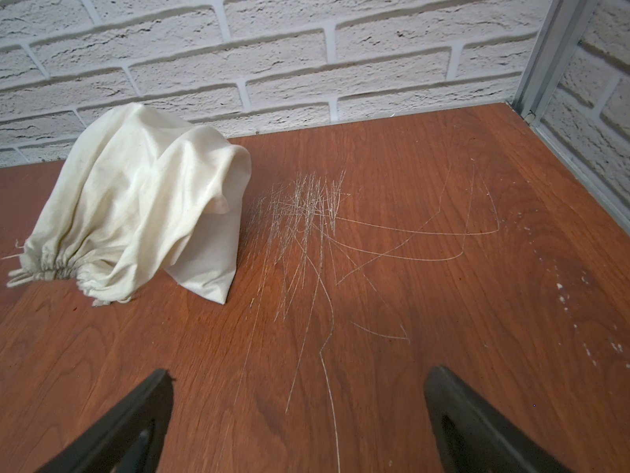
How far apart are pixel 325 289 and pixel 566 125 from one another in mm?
378

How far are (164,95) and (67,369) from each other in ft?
1.26

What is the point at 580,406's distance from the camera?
17.1 cm

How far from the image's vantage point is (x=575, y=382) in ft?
0.59

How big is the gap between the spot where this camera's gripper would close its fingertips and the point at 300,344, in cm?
12.2

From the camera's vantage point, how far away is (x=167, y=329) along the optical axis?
0.773 ft

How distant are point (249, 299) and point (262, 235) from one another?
0.238ft

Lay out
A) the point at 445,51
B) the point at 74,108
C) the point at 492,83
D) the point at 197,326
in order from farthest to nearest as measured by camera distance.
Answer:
the point at 74,108, the point at 492,83, the point at 445,51, the point at 197,326

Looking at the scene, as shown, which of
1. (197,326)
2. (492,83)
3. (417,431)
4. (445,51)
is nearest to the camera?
(417,431)

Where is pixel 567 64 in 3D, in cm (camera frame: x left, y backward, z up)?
(-32.1, -35.1, 20.4)

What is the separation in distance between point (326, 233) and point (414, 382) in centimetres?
14.6

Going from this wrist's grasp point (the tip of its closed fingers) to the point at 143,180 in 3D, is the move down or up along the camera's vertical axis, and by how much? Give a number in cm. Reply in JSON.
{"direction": "up", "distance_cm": 8.7}

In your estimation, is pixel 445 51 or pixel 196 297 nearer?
pixel 196 297

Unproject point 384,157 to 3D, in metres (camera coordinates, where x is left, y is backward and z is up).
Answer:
(-0.088, -0.345, 0.095)

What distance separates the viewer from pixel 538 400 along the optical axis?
0.574 feet

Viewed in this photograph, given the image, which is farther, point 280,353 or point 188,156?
point 280,353

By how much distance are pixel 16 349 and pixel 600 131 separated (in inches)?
25.57

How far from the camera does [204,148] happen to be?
0.20m

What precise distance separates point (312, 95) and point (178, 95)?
0.22 m

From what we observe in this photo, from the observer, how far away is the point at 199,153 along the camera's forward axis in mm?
185

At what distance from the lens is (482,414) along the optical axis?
7.6 centimetres

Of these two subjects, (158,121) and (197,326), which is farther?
(197,326)

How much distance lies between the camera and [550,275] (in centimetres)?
22.3

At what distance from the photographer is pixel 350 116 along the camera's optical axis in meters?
0.44

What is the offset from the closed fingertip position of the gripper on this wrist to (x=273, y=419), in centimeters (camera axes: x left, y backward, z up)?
(2.5, -8.8, -6.9)

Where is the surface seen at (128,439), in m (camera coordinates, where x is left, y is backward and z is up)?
(0.046, -0.063, -0.046)

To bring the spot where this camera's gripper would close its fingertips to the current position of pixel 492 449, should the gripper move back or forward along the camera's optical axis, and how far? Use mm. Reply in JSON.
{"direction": "back", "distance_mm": 23}
